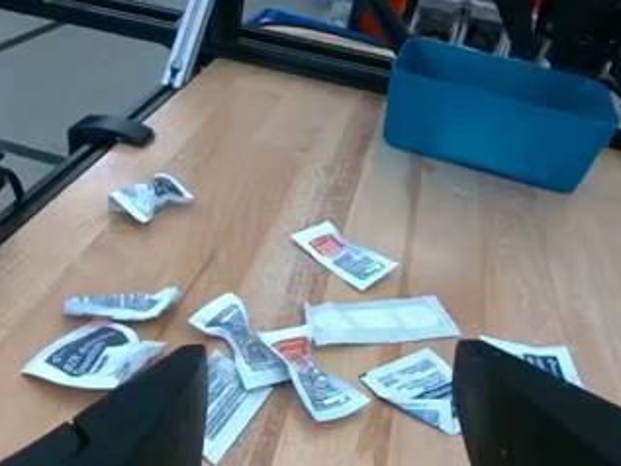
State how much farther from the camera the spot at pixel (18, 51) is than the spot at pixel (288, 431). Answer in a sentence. Relative to the camera, the spot at pixel (18, 51) is deeper than the spot at pixel (288, 431) by 92.0 inches.
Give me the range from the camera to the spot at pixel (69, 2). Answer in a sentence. The photo places the spot at pixel (69, 2) at a depth of 27.3 inches.
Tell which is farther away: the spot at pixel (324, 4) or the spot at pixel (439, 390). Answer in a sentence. Of the pair the spot at pixel (324, 4) and the spot at pixel (439, 390), the one farther out is the spot at pixel (324, 4).
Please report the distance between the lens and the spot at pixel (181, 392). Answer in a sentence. The spot at pixel (181, 392) lies at roughly 3.3 inches from the camera.
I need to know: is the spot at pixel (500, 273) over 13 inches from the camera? yes
